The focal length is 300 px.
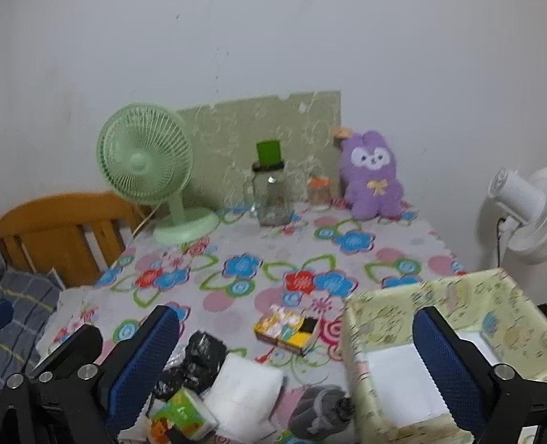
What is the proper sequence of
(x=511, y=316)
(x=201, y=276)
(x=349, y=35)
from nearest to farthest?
(x=511, y=316)
(x=201, y=276)
(x=349, y=35)

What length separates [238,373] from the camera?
28.1cm

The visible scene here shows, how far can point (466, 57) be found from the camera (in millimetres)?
578

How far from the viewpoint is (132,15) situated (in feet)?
1.922

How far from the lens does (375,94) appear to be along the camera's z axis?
65.5cm

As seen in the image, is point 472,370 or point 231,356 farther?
point 231,356

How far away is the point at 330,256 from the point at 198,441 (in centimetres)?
38.2

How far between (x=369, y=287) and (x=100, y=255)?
0.884 m

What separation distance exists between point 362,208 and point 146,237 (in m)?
0.533

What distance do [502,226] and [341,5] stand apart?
2.320 ft

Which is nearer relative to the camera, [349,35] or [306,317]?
[306,317]

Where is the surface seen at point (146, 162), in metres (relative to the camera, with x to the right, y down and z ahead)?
(-0.247, -0.115, 0.527)

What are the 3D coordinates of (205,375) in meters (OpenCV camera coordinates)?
(-0.080, 0.173, 0.297)

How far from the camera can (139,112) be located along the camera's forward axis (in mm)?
496

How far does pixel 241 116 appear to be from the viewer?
70.7 centimetres

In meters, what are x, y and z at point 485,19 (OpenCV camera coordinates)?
(0.579, -0.579, 0.514)

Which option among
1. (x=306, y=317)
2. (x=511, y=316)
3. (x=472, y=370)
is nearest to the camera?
(x=472, y=370)

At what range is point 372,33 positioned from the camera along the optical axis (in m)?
0.590

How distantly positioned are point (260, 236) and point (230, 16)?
0.545 meters

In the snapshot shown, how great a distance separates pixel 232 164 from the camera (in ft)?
2.497

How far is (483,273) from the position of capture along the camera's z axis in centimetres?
26.7

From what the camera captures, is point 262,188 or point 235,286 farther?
point 262,188

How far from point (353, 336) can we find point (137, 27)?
0.845m
